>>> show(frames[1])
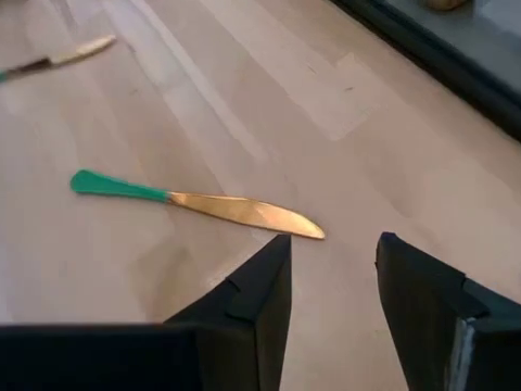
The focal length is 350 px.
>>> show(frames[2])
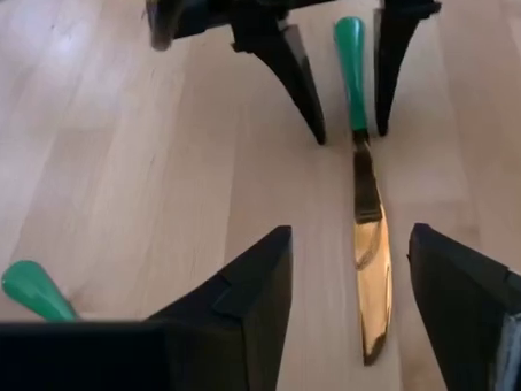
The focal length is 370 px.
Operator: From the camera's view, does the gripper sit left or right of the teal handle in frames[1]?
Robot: right
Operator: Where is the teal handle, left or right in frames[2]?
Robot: right
